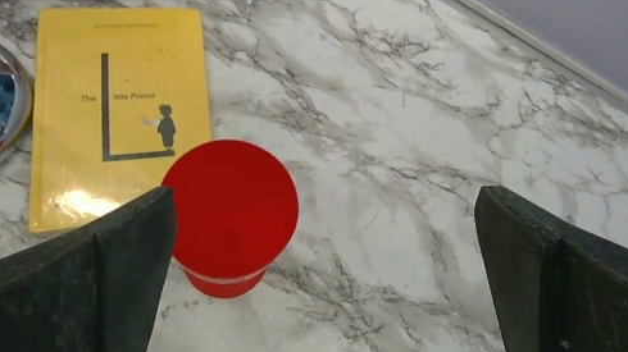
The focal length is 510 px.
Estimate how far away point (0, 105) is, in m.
0.43
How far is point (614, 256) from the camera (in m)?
0.09
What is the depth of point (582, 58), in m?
0.64
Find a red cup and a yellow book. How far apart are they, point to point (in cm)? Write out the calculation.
Red cup: pixel (235, 191), depth: about 30.0 cm
Yellow book: pixel (121, 99), depth: about 45.8 cm
Offset in the image plane: about 15.5 cm
Depth offset = 45.8 - 30.0 = 15.8 cm
Distance = sqrt(offset in the image plane^2 + depth offset^2) = sqrt(15.5^2 + 15.8^2) = 22.1 cm
